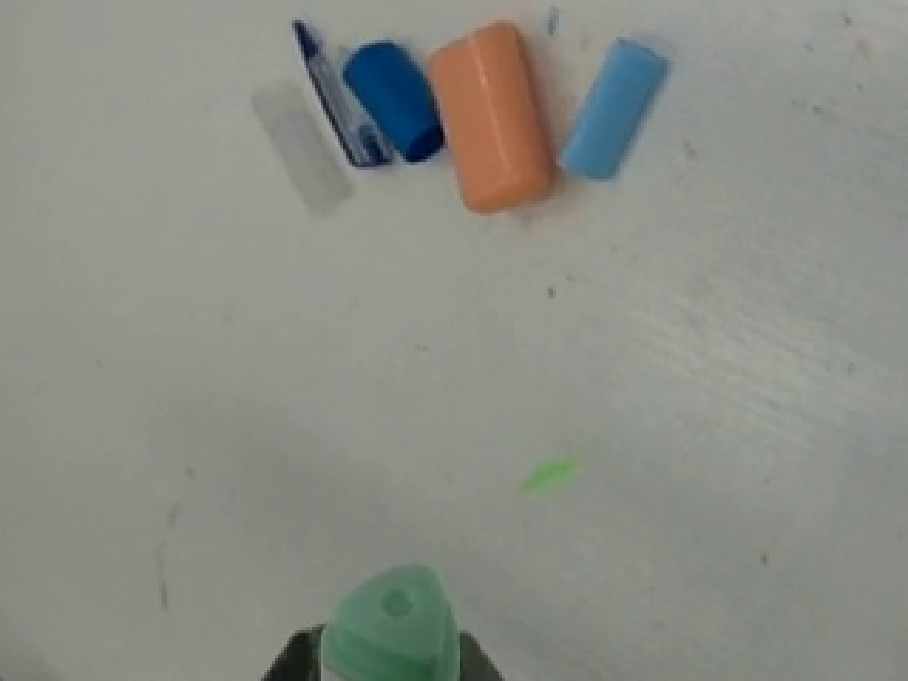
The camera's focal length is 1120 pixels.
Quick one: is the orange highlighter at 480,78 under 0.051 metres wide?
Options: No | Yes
Yes
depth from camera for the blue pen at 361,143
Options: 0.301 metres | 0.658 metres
0.301 metres
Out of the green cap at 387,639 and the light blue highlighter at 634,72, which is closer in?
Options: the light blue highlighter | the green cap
the green cap
